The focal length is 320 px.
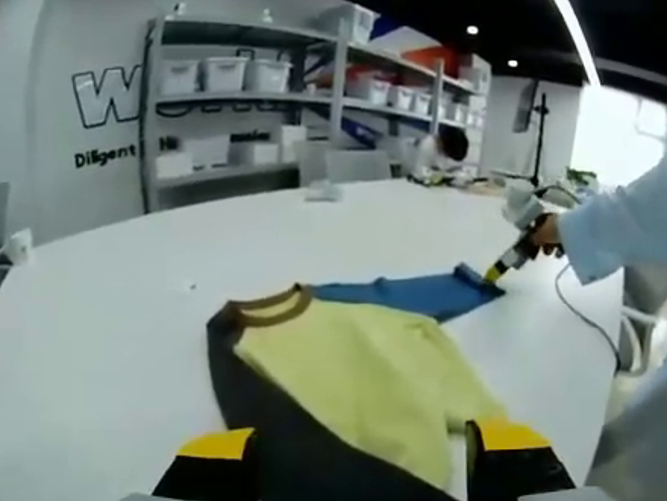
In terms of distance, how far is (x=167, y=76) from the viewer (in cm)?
166.8

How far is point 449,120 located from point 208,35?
9.849 ft

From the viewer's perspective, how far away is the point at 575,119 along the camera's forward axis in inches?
155.99

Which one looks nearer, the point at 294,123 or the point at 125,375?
the point at 125,375

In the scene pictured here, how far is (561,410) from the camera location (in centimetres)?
26.0

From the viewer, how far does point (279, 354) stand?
1.179 feet

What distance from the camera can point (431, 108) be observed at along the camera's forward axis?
3395 mm

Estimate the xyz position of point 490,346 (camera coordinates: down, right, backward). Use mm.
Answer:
(127, 209, -379)

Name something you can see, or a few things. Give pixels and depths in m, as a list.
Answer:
- garment [346, 431]: 0.259 m

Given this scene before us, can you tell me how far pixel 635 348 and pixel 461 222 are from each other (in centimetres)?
74.9

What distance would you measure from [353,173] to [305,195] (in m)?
0.505

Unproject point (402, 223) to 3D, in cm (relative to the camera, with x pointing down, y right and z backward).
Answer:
(-7.6, 19.2, -88.8)

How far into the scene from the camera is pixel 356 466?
20.1 centimetres

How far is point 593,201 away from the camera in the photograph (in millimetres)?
381

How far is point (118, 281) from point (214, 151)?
1997mm

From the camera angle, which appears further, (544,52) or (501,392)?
(544,52)

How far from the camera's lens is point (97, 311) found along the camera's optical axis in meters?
0.412

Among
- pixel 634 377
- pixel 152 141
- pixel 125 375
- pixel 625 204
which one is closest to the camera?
pixel 125 375
